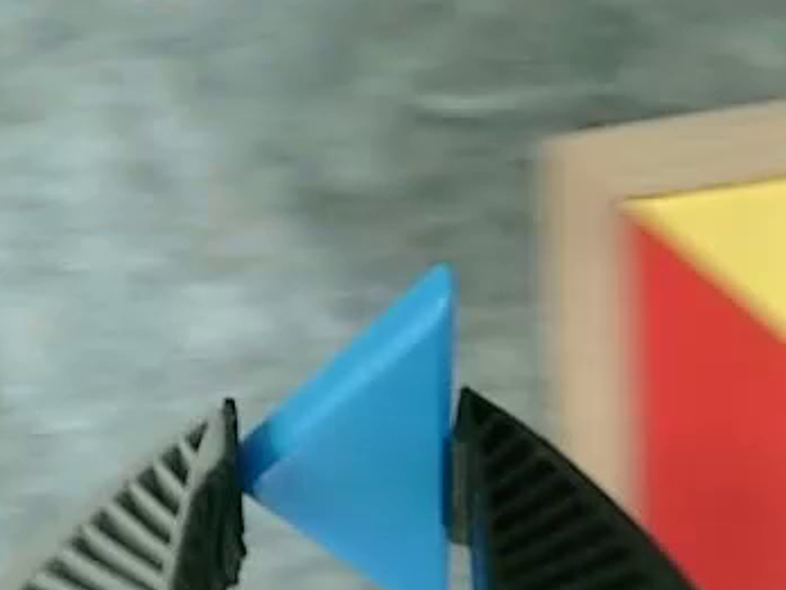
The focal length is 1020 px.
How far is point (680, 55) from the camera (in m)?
0.15
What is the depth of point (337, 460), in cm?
11.4
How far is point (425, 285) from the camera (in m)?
0.11
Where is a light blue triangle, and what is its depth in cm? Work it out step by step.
Location: (371, 469)
Edges: (245, 441), (450, 444)
Size in the image = √((450 - 245)² + (444 - 441)²) = 205 px
Actual size ≈ 2.4 cm
Distance from the camera = focal length · actual size / size in the image = 1020 · 2.4 / 205 = 11.9 cm
